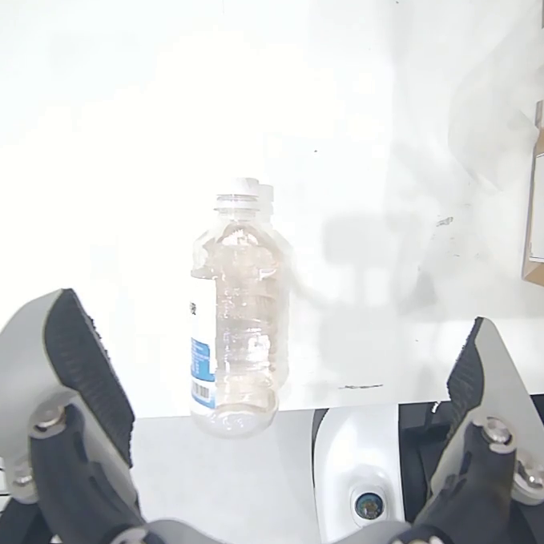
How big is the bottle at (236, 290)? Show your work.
True size ≈ 18.9 cm
Opposite edges: (232, 437), (240, 179)
Size in pixels = √((240 − 232)² + (437 − 179)²) = 258 px
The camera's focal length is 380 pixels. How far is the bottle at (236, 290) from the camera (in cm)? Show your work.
Depth = focal length × true size / size in pixels = 380 × 18.9 / 258 = 27.8 cm
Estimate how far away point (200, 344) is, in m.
0.257
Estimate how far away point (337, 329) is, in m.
0.310
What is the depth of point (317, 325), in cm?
31.0
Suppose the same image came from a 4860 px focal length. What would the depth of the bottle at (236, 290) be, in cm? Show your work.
Depth = focal length × true size / size in pixels = 4860 × 18.9 / 258 = 356.0 cm
